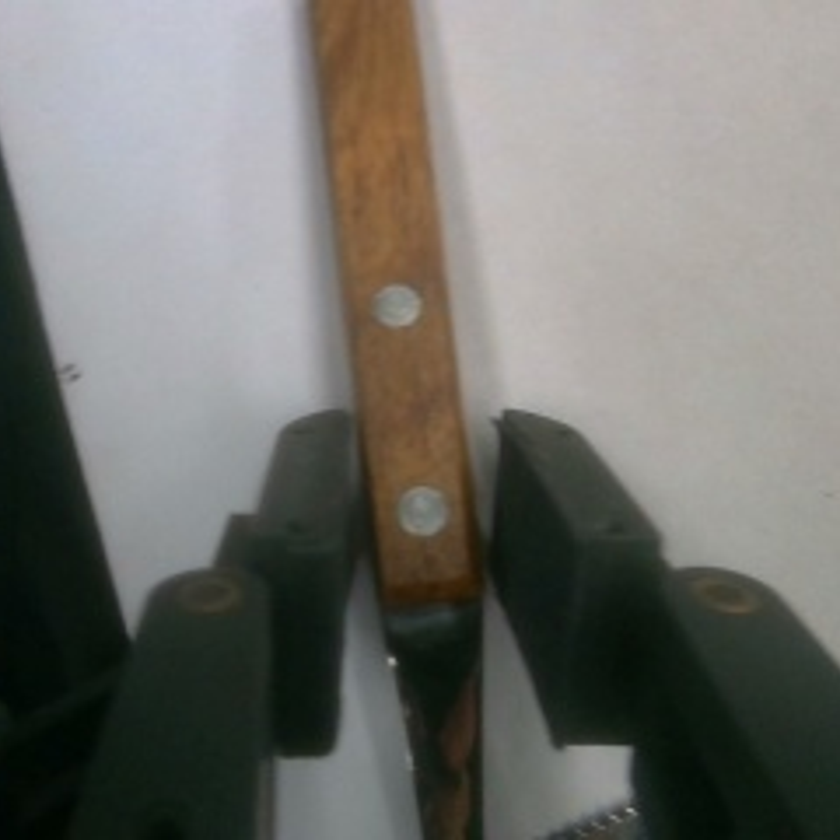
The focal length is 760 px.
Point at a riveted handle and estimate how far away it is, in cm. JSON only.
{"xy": [386, 204], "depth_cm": 10.4}
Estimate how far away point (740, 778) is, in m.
0.052
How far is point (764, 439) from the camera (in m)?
0.112
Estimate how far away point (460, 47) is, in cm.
12.0
